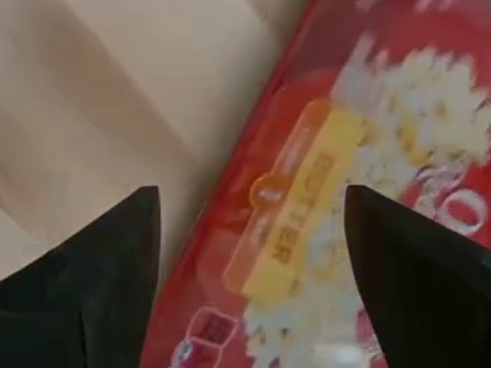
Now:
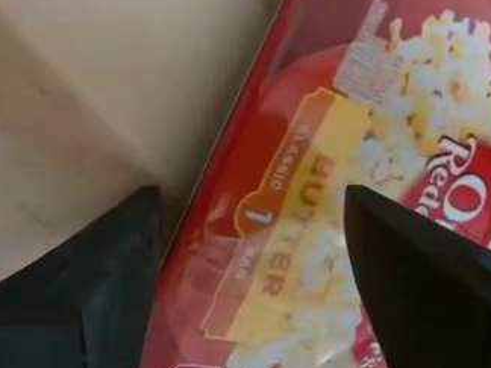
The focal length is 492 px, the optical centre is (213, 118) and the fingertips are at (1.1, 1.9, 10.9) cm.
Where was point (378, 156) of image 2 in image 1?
[372, 160]
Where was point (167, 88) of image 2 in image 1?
[208, 99]
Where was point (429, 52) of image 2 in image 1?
[413, 80]
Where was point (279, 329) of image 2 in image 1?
[288, 294]
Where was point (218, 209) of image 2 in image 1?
[237, 184]
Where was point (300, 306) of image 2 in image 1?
[307, 278]
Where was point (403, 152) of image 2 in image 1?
[395, 160]
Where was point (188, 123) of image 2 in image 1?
[222, 123]
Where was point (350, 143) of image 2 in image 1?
[348, 146]
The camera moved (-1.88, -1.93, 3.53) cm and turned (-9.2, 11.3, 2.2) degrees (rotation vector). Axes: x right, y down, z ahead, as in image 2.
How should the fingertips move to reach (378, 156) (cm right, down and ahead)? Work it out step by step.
Same point in image 1: (372, 160)
Lens distortion: small
Corrected for the turn = (372, 160) rotated by (9.2, -11.3, -2.2) degrees = (270, 76)
Disparity in x = 270 − 378 = -108 px
Pixels from centre = 270 − 213 = 57 px
Depth = (focal length × move right − pixels from centre × move ahead) / disparity = (492 × (-1.88) − 57 × 3.53) / (-108) = (-924.96 − 201.21) / (-108) = -1126.17 / (-108) = 10.4 cm
Right of the camera = (x − centre x) × depth / focal length = (378 − 213) × 10.4 / 492 = 3.5 cm
Down from the camera = (y − centre y) × depth / focal length = (156 − 118) × 10.4 / 492 = 0.8 cm
Offset = (right, down, depth) − fingertips = (3.5, 0.8, 10.4) − (1.1, 1.9, 10.9) = (2.4, -1.1, -0.5) cm
If I closed now, would that point be between the fingertips? maybe
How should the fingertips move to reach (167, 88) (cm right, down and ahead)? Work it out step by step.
Same point in image 1: (208, 99)
Lens distortion: small
Corrected for the turn = (208, 99) rotated by (9.2, -11.3, -2.2) degrees = (106, 19)
Disparity in y = 19 − 88 = -69 px
Pixels from centre = 19 − 118 = -99 px
Depth = (focal length × move down − pixels from centre × move ahead) / disparity = (492 × (-1.93) − (-99) × 3.53) / (-69) = (-949.56 − (-349.47)) / (-69) = -600.09 / (-69) = 8.7 cm
Right of the camera = (x − centre x) × depth / focal length = (167 − 213) × 8.7 / 492 = -0.8 cm
Down from the camera = (y − centre y) × depth / focal length = (88 − 118) × 8.7 / 492 = -0.5 cm
Offset = (right, down, depth) − fingertips = (-0.8, -0.5, 8.7) − (1.1, 1.9, 10.9) = (-1.9, -2.4, -2.2) cm
If I closed now, would that point be between the fingertips? no
